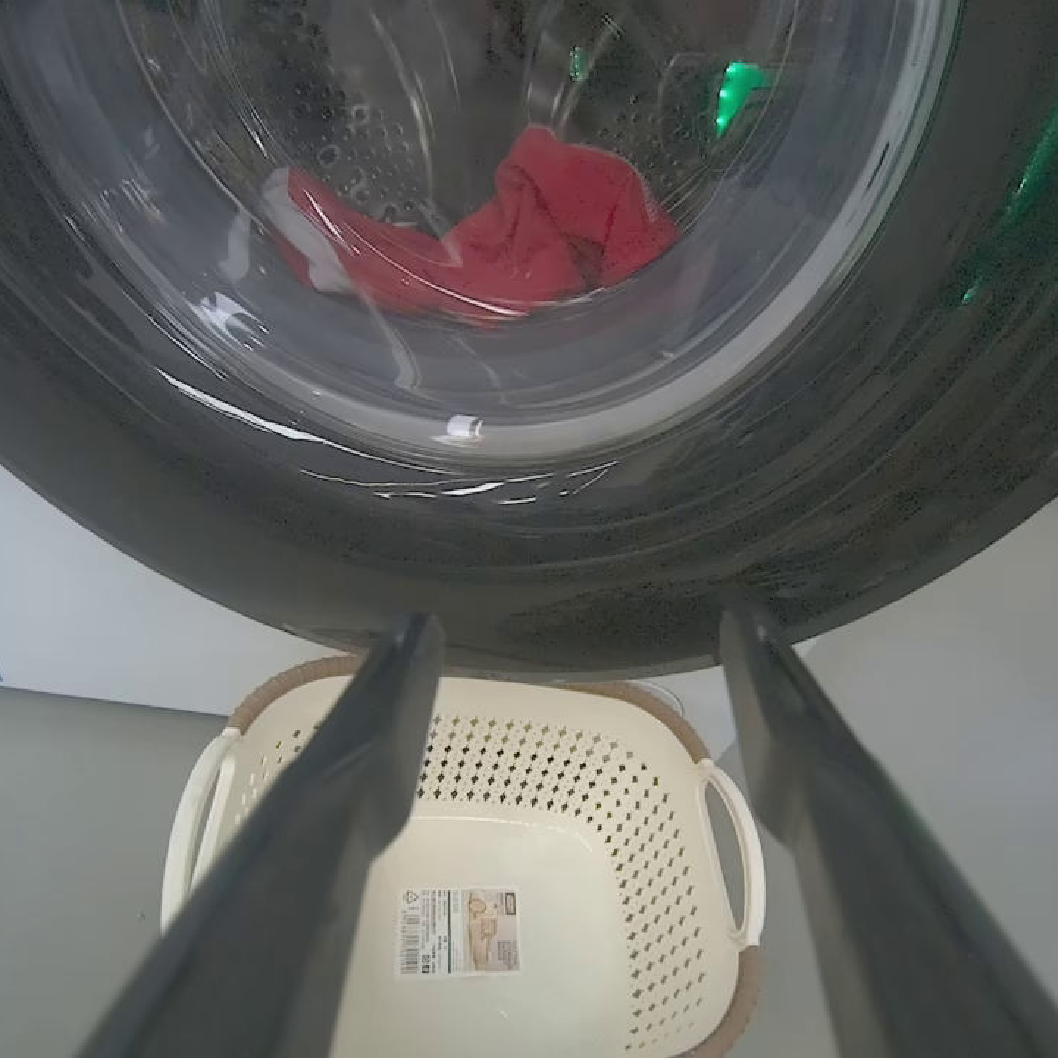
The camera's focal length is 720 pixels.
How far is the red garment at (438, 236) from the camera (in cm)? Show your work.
True size: about 17.9 cm
Edge pixels: (290, 263), (652, 199)
Size in the image = sqrt((652 - 290)^2 + (263 - 199)^2) = 368 px
Depth = focal length * true size / size in the image = 720 * 17.9 / 368 = 35.0 cm
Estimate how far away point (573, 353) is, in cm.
35.8
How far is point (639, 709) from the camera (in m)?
0.465
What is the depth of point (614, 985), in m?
0.446
